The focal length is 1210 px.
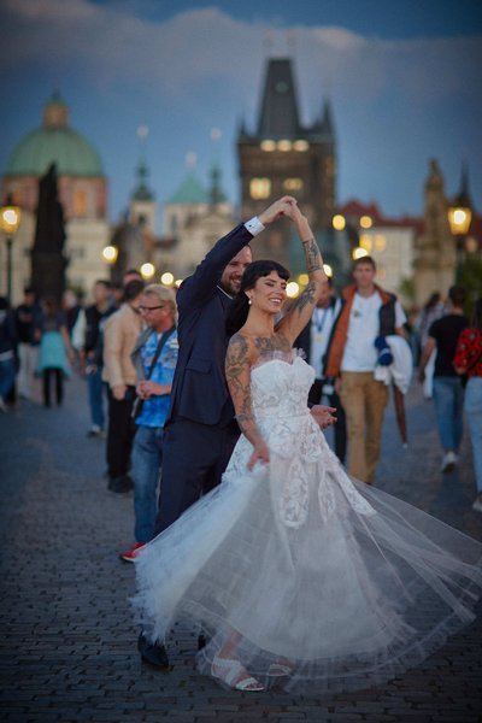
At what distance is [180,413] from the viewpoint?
5.77 m

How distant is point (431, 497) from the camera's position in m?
10.6

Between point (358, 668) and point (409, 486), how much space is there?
590 centimetres

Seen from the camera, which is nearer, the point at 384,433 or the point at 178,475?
the point at 178,475

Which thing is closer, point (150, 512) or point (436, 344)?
point (150, 512)

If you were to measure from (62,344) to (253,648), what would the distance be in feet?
52.1

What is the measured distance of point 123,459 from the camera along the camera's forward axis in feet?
37.3

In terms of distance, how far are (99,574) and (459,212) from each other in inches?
581

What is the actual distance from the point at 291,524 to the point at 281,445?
0.36 m

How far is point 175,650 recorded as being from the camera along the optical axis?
20.0 feet

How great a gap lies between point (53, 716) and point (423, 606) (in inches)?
67.4

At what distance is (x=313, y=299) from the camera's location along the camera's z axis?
18.8 feet

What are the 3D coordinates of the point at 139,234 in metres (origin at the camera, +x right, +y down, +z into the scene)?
(-5.54, -6.92, 65.88)

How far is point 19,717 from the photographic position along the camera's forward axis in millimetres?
4996

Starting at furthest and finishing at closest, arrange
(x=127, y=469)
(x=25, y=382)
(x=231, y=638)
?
(x=25, y=382) → (x=127, y=469) → (x=231, y=638)

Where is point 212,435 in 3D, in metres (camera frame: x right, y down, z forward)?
(-0.14, 0.36, 5.82)

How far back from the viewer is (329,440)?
1548 cm

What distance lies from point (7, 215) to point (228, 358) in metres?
20.0

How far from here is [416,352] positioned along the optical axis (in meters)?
32.6

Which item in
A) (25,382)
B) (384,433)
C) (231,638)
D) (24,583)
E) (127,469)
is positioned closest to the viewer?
(231,638)

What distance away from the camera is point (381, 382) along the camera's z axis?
35.3 ft

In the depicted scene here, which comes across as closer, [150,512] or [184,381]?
[184,381]

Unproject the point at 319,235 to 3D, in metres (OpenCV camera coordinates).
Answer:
(3.33, -5.31, 51.00)
